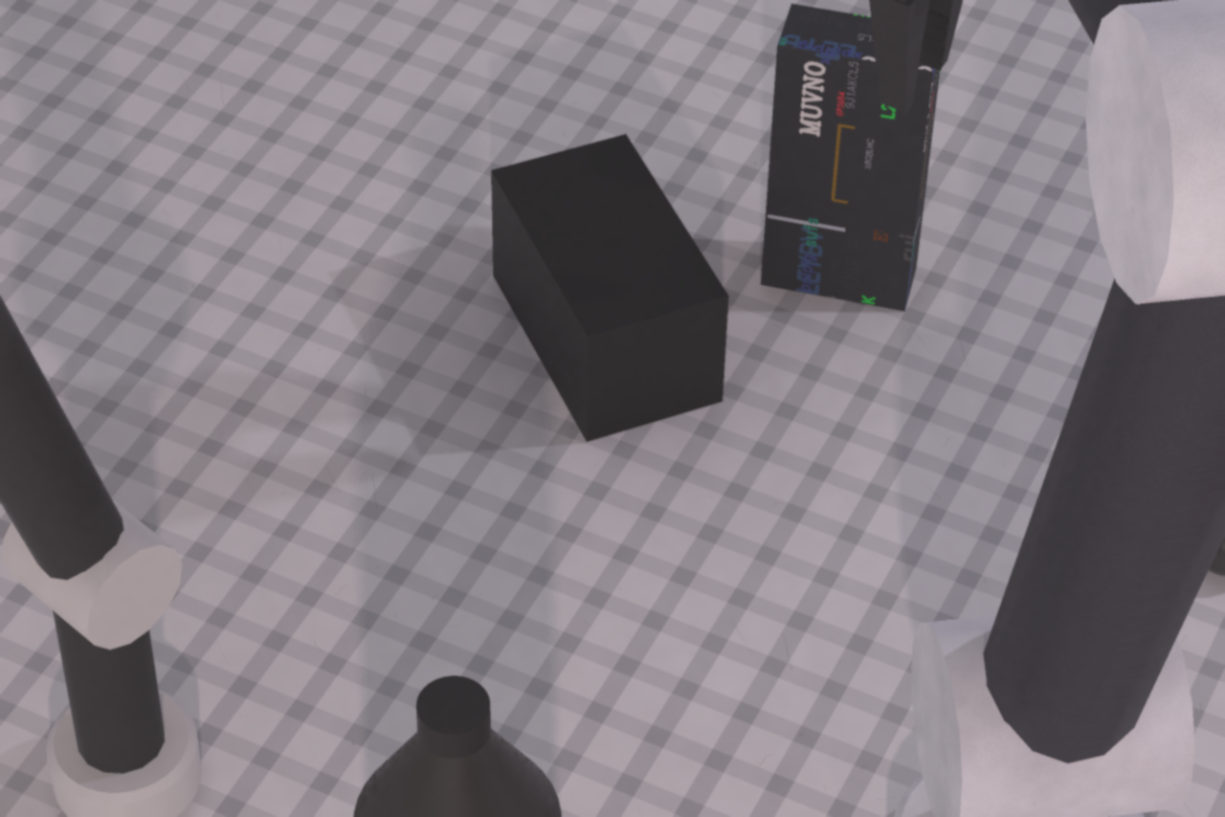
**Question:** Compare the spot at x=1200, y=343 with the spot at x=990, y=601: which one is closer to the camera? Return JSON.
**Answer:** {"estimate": "spot at x=1200, y=343"}

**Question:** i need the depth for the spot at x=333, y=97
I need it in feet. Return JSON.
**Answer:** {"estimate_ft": 6.5}

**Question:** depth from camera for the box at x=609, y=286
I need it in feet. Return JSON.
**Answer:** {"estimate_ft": 5.7}

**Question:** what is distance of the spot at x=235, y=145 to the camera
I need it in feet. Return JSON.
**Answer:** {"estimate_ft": 6.3}

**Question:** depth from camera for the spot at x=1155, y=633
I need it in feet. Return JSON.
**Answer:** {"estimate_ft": 4.3}

